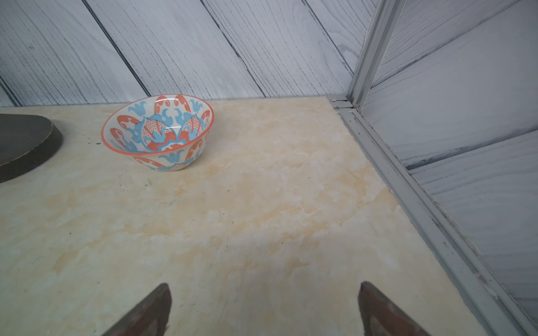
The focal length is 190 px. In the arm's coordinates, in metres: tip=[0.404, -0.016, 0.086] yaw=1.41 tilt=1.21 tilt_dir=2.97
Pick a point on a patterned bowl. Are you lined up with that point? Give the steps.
Patterned bowl: pixel (159, 135)
Going straight down, the gripper lands at: (262, 315)
Gap right in the image ≈ -0.146 m
Gap up in the image ≈ 0.185 m
Image right, in the arm's axes = (cos(yaw), sin(yaw)) = (cos(1.41), sin(1.41)) = (0.160, 0.987)
Image up, in the arm's axes = (-sin(yaw), cos(yaw)) = (-0.987, 0.160)
Move = gap right × image right + gap up × image up = -0.146 × (0.160, 0.987) + 0.185 × (-0.987, 0.160) = (-0.206, -0.115) m
Goal = tip + move = (0.404, -0.016) + (-0.206, -0.115) = (0.198, -0.131) m
Length of the move = √((-0.206)² + (-0.115)²) = 0.236 m
Lined up (within 0.02 m)? 0.236 ≥ 0.02, so no
